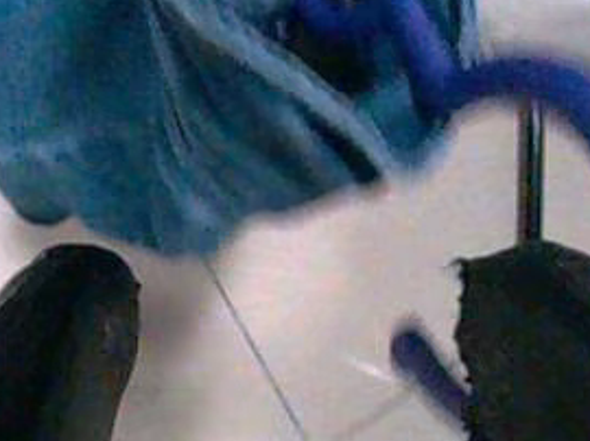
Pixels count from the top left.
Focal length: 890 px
Estimate how far from the lens the surface at 272,326 is.
=> About 71.9 cm.
Give the depth of the surface at 514,208 relative to the camera.
=> Approximately 78.2 cm.
So how far away from us is the surface at 580,18 in this picture?
=> 64.8 cm, roughly.
Which is further into the scene, the surface at 77,269 or the surface at 195,372?
=> It would be the surface at 195,372.
Check whether the distance from the camera to the surface at 571,287 exceeds 4 cm.
=> yes
Camera distance of the surface at 180,348?
=> It's roughly 70.1 cm from the lens.
Please determine how far apart the surface at 195,372 and the surface at 571,287 are.
=> Somewhere around 63.9 cm.
Report the point-to-point distance between the surface at 580,18 and the surface at 514,208.
=> approx 19.2 cm
